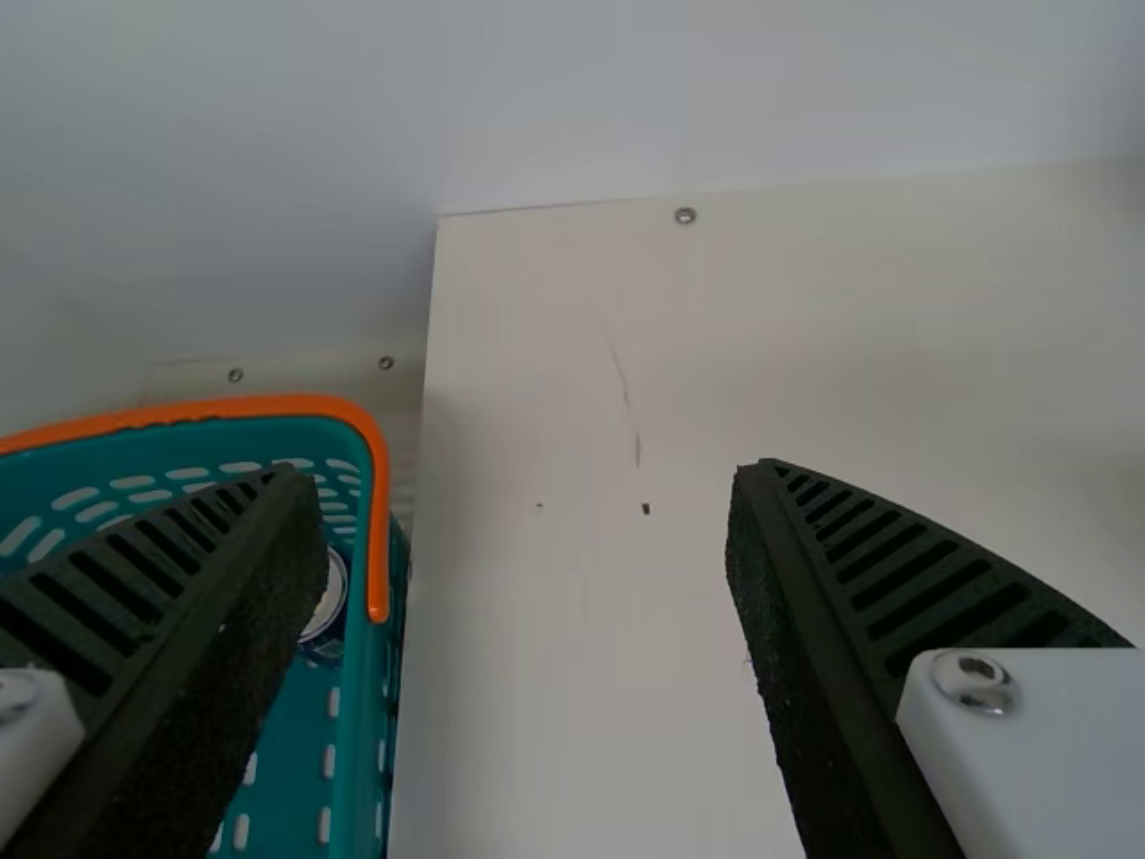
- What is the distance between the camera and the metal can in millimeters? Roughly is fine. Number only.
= 351
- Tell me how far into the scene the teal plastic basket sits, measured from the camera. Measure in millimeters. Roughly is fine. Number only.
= 454
